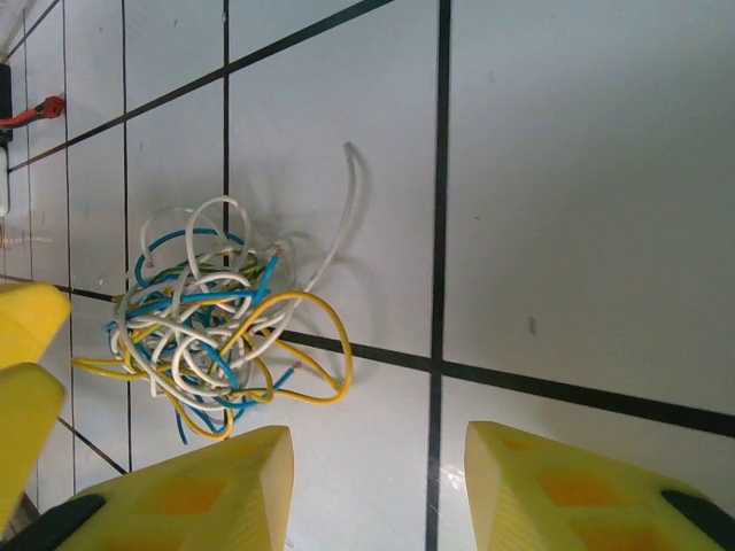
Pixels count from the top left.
Input: Pixel 284,105 is how far from the camera (m)?
Output: 0.15
Input: I want to know how far pixel 82,445 is from the camera. (in m)
Output: 0.31
Input: I need to know which of pixel 651,317 and pixel 84,434 is farther from the camera.
Output: pixel 84,434
Input: Not the pixel distance, the real one: how far is pixel 82,445 from pixel 520,47 (m)?
Output: 0.35
